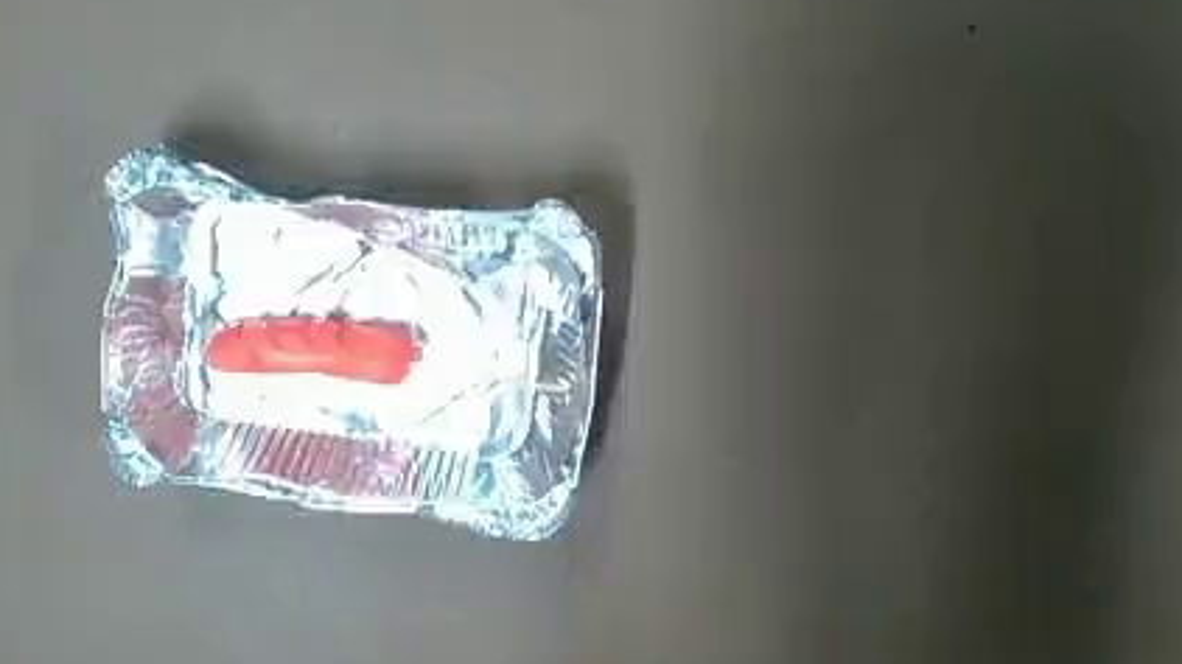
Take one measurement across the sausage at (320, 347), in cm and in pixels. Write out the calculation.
Physical size ~ 9.8 cm
Edges: (212, 339), (419, 355)
Size in pixels = sqrt((419 - 212)**2 + (355 - 339)**2) = 208 px
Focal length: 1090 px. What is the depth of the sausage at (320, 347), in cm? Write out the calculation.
Depth = focal length * physical size / size in pixels = 1090 * 9.8 / 208 = 51.4 cm
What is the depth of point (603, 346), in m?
0.53
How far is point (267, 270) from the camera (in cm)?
51.8
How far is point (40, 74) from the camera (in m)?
0.51
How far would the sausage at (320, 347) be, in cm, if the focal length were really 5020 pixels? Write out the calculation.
Depth = focal length * physical size / size in pixels = 5020 * 9.8 / 208 = 236.5 cm
